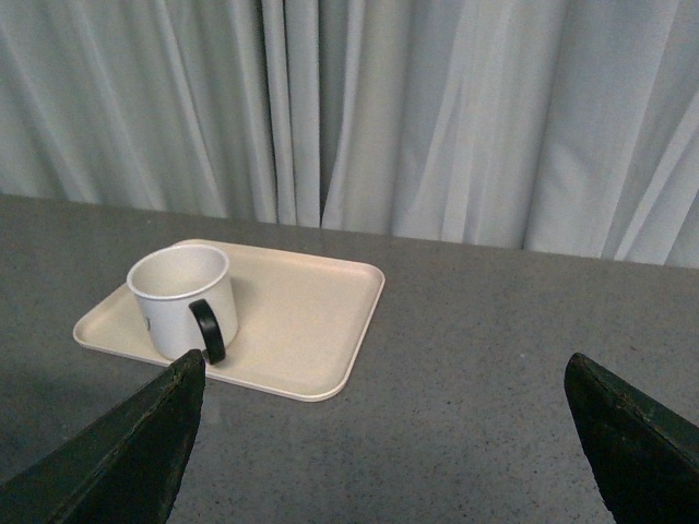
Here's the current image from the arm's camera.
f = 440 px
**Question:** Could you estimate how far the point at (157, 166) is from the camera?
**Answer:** roughly 28.1 inches

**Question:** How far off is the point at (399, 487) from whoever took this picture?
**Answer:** roughly 12.7 inches

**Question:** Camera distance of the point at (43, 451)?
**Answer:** roughly 13.9 inches

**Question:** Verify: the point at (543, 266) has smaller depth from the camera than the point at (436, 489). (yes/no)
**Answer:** no

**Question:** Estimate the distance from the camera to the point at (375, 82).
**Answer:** roughly 21.8 inches

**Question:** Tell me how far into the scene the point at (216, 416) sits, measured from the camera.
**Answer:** roughly 14.9 inches

